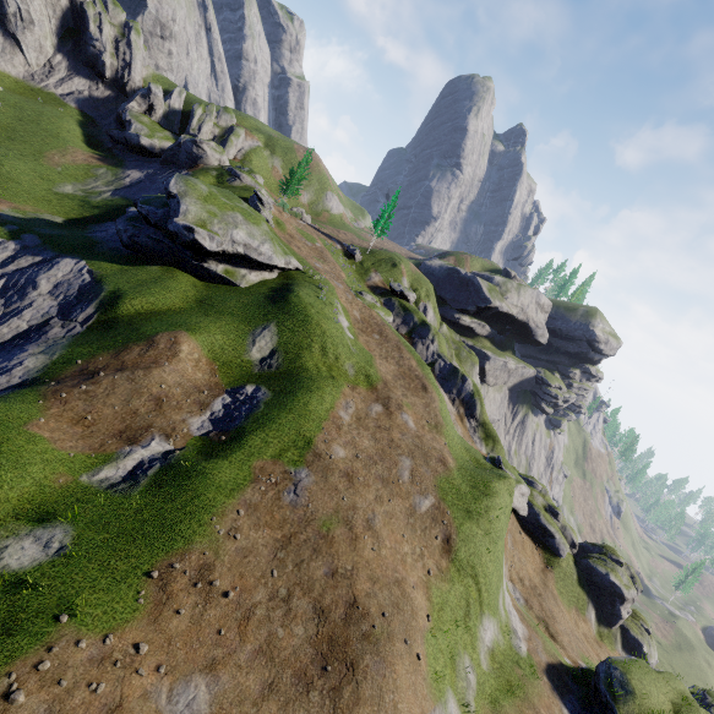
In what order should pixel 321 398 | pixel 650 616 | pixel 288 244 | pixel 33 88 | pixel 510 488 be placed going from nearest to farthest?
pixel 321 398, pixel 510 488, pixel 288 244, pixel 33 88, pixel 650 616

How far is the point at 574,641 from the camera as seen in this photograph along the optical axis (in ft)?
104

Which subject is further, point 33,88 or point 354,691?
point 33,88

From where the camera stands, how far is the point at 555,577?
36.5m

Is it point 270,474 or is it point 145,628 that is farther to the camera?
point 270,474

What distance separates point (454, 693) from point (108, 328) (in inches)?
1143

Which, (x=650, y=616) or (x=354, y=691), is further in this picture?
(x=650, y=616)

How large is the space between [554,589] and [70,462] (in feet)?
128

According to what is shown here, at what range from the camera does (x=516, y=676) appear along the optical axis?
2215cm

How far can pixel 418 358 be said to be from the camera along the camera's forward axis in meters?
40.2

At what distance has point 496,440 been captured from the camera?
145ft

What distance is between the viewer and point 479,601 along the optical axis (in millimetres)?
22114

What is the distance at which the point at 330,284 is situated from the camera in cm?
4149

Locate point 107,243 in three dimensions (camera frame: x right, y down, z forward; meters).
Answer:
(-22.72, -10.38, 35.22)

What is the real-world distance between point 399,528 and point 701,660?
9521 cm

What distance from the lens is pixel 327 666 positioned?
14.1 m

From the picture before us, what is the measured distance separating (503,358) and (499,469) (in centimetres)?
4148

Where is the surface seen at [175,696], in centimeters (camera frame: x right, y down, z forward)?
(-551, 1032, 1181)

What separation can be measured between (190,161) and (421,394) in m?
43.7

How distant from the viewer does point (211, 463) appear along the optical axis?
63.5 ft

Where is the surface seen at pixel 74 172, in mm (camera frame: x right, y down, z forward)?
(-35020, -22928, 47858)

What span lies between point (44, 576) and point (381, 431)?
19.1m

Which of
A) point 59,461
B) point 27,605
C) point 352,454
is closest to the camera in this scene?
point 27,605
